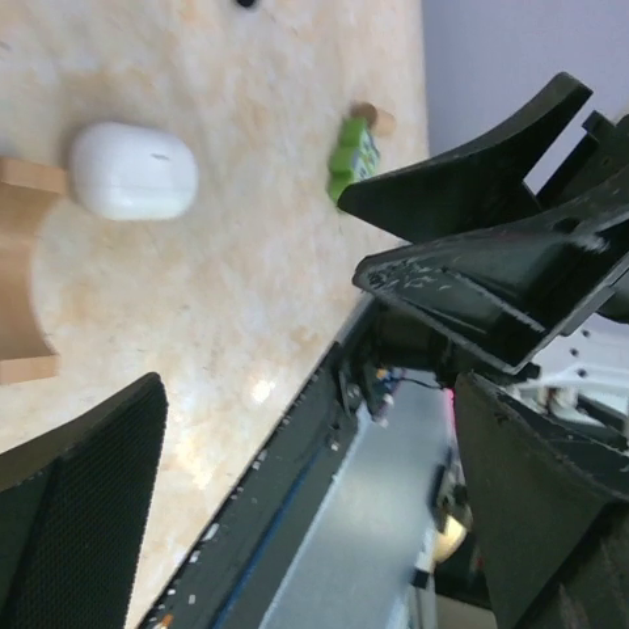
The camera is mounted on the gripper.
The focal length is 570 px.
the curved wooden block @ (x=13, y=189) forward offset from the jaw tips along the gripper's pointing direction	70 mm
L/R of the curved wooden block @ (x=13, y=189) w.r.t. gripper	left
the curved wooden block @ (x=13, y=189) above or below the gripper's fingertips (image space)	above
